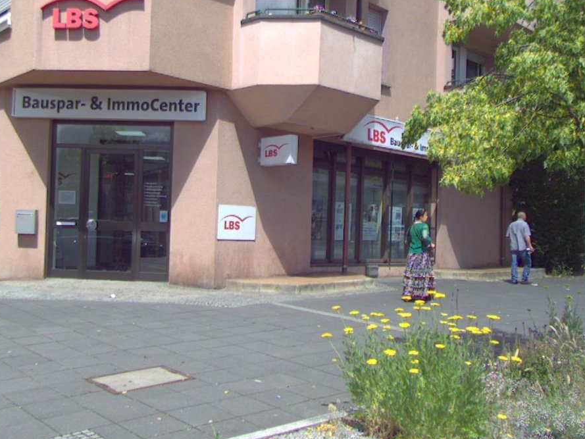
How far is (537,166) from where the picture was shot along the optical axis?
18.9 metres

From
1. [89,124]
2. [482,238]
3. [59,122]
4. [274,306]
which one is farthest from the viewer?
[482,238]

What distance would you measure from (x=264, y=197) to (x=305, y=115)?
1.78 meters

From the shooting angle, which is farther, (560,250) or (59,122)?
(560,250)

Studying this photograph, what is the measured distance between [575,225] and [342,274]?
885 centimetres

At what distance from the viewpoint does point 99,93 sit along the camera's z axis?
1175 centimetres

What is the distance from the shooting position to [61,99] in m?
11.7

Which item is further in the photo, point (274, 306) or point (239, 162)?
point (239, 162)

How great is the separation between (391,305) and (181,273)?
3809mm

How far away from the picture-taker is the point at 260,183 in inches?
503

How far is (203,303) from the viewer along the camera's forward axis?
9.88 m

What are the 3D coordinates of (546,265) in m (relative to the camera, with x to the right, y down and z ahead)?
(7.17, 1.27, 19.47)

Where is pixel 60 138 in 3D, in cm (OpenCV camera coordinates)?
(-515, -173, 1411)

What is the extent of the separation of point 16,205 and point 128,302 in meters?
3.73

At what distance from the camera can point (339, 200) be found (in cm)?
1513

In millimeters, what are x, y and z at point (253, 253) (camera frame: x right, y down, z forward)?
(-774, 625, 12593)

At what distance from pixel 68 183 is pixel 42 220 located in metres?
2.56

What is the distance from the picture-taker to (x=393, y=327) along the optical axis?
8.83 metres

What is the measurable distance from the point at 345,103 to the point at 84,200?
6.33 meters

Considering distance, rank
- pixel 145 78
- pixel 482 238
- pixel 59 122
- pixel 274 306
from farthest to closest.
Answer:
pixel 482 238 → pixel 59 122 → pixel 145 78 → pixel 274 306

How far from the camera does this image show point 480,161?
4.78 meters

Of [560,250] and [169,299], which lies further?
[560,250]

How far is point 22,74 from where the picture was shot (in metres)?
11.1
